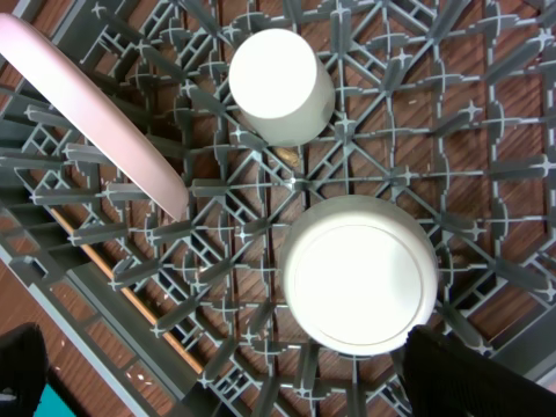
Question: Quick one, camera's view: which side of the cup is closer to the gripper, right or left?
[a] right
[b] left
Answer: [b]

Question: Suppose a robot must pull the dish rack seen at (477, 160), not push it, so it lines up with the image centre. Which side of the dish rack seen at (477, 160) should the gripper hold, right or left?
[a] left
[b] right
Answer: [a]

